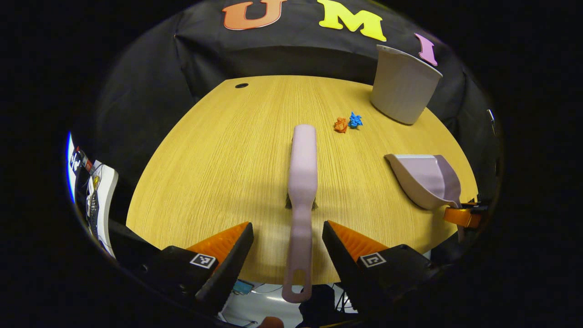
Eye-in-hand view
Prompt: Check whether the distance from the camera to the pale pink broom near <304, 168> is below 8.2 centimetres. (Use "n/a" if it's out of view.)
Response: no

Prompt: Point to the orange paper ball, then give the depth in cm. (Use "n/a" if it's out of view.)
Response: <340, 125>, 27.4 centimetres

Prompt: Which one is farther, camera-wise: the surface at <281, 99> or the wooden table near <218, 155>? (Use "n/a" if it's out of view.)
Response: the surface at <281, 99>

